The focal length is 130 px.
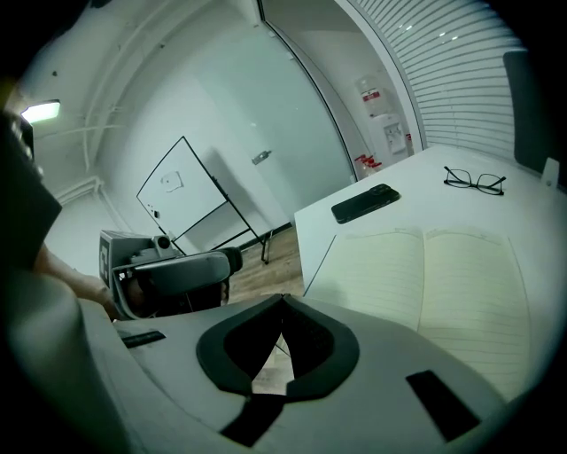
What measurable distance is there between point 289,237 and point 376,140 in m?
1.599

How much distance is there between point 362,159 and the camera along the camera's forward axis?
1.255m

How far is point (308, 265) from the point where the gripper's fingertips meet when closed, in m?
0.133

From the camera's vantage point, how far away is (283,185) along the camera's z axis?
1.377m

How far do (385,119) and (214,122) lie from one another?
187.6 cm

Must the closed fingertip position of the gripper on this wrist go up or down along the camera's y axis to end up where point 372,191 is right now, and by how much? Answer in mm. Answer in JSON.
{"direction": "up", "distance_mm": 131}

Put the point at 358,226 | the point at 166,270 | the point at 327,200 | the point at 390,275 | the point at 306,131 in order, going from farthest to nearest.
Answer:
the point at 306,131 → the point at 327,200 → the point at 358,226 → the point at 390,275 → the point at 166,270

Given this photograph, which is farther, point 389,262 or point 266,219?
point 266,219

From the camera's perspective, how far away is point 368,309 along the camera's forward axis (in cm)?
12.2

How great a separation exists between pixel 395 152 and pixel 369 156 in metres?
0.314

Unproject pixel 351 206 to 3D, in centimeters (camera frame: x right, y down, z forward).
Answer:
(14.9, -4.1, 27.8)

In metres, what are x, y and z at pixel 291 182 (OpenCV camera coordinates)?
(0.073, -0.445, 1.359)

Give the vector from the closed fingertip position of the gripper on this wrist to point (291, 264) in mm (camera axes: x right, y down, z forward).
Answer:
(87, 352, 1219)

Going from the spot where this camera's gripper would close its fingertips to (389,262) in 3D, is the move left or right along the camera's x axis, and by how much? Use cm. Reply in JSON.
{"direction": "right", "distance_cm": 14.8}

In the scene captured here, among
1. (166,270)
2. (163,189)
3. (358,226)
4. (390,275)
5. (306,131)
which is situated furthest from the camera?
(163,189)

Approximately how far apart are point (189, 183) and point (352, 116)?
198.5 cm

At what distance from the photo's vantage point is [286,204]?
1486mm

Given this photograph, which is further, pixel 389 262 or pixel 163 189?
pixel 163 189

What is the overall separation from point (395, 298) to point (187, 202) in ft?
6.027

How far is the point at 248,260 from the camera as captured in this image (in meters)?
1.786

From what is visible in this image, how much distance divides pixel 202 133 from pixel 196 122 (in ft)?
0.531

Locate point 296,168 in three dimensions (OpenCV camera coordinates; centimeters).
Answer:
(12.4, -56.3, 128.8)

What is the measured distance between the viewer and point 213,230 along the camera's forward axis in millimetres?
1797

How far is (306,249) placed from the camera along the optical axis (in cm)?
26.4

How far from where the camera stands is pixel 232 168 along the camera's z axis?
4.913ft

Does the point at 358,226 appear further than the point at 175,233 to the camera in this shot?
No

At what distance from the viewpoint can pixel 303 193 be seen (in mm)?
1422
